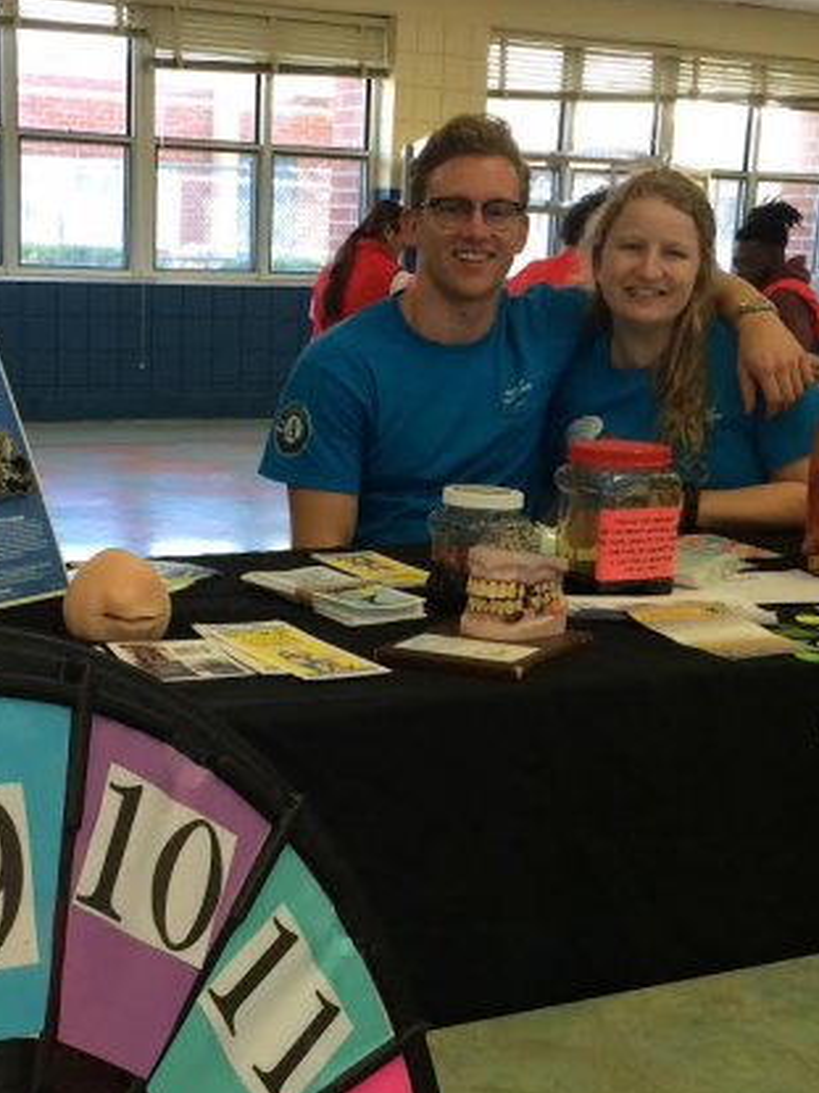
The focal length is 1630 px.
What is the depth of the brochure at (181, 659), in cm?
157.9
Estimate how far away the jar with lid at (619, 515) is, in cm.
198.2
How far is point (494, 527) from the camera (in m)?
1.85
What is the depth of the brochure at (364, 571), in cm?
212.3
